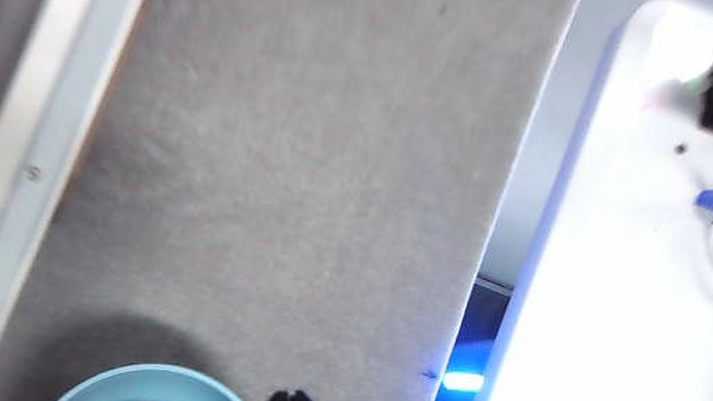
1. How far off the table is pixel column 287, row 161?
0.0 in
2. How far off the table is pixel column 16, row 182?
1.6 in
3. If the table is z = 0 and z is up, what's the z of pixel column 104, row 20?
1.7 in
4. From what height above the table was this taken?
14.1 in
